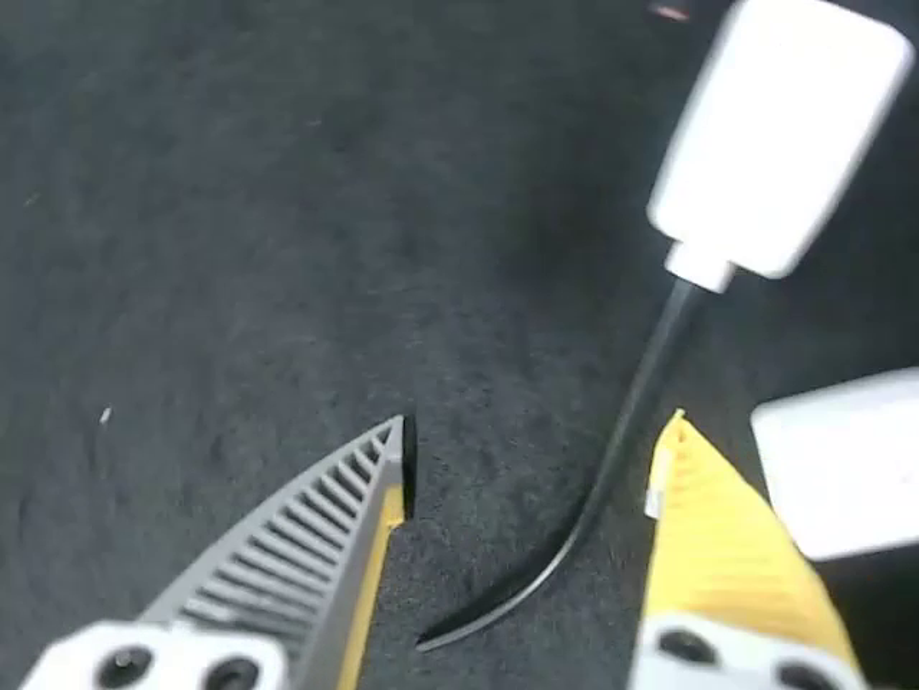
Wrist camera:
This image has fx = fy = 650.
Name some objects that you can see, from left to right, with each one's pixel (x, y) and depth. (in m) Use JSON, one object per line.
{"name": "white plastic object", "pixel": [181, 659], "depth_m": 0.070}
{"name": "white plastic object", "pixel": [789, 99], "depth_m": 0.124}
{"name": "white plastic object", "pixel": [840, 463], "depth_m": 0.142}

